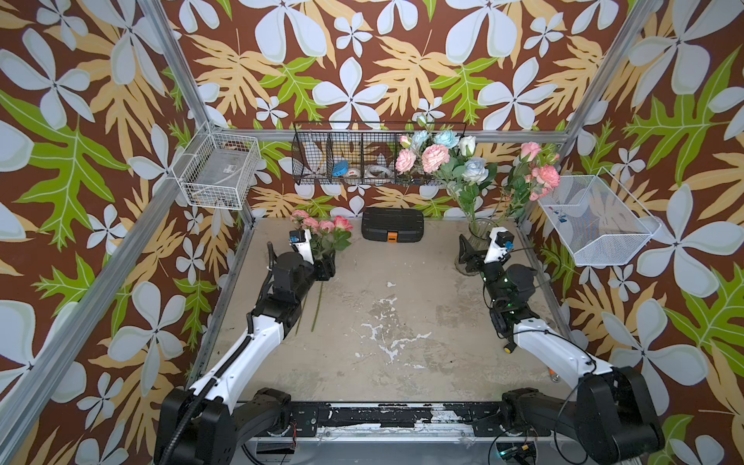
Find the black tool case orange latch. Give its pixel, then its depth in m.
(381, 224), 1.146 m
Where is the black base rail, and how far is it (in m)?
(300, 420), 0.752 m
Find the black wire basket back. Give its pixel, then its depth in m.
(329, 153), 0.986 m
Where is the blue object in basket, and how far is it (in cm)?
(340, 169), 97.1 cm
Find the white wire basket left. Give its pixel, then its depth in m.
(218, 170), 0.871 m
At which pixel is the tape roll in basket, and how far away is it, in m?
(379, 170), 1.002 m
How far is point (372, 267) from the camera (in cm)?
108.5
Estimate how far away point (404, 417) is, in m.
0.765
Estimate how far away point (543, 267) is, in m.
1.135
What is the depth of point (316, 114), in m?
0.911
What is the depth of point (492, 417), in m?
0.757
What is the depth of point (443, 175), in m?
0.792
